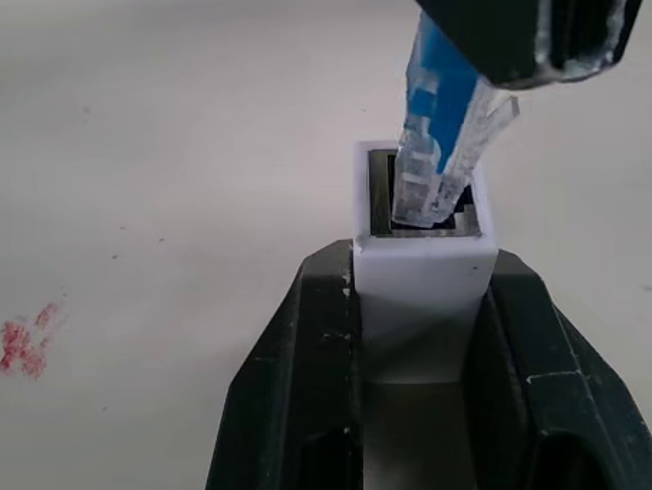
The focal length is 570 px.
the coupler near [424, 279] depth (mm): 72
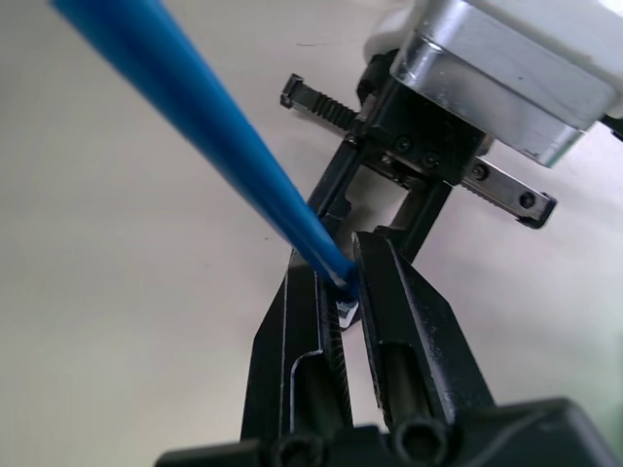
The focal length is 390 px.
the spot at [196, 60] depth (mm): 39
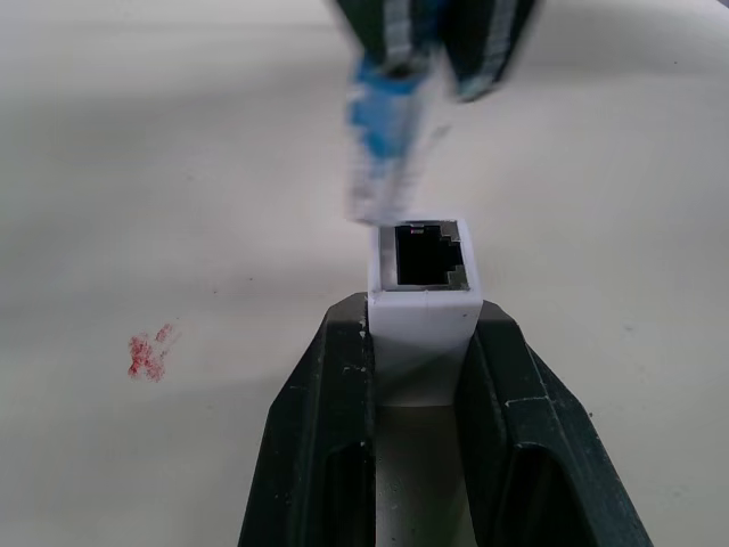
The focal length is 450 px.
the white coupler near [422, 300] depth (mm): 71
